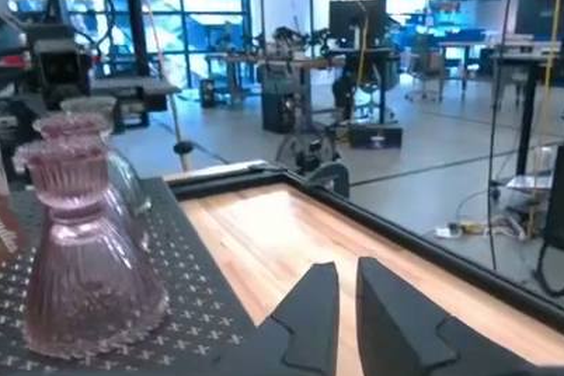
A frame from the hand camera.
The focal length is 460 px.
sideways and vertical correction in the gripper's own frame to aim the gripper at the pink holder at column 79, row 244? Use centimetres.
To line the gripper up with the pink holder at column 79, row 244 in its own frame, it should move 11.7 centimetres to the left and 3.9 centimetres down.
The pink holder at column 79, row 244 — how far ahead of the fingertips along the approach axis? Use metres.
The forward offset of the pink holder at column 79, row 244 from the gripper's fingertips along the tool axis is 0.095 metres.
